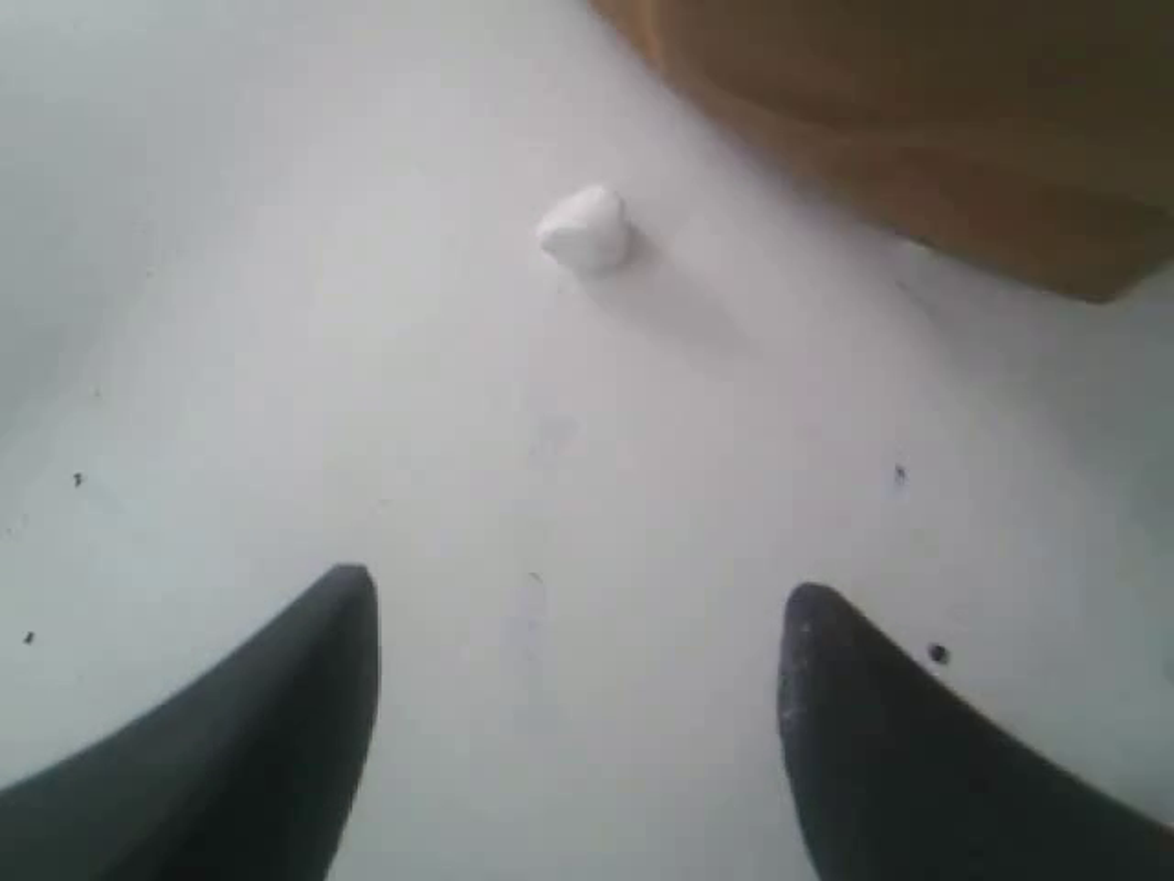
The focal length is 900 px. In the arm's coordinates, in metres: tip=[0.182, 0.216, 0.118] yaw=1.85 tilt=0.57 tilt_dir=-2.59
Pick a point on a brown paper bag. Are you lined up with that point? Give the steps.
Brown paper bag: at (1000, 129)
Where the gripper would land: (645, 610)
Offset right in the picture ≈ 0.075 m
Offset up in the picture ≈ 0.097 m
Picture right, in the arm's axes = (cos(yaw), sin(yaw)) = (cos(1.85), sin(1.85)) = (-0.276, 0.961)
Picture up, in the arm's axes = (-sin(yaw), cos(yaw)) = (-0.961, -0.276)
Move = offset right × picture right + offset up × picture up = 0.075 × (-0.276, 0.961) + 0.097 × (-0.961, -0.276) = (-0.114, 0.045) m
Target = tip + move = (0.182, 0.216) + (-0.114, 0.045) = (0.068, 0.261) m
Length of the move = √((-0.114)² + 0.045²) = 0.123 m
Lined up (within 0.02 m)? 0.123 ≥ 0.02, so no
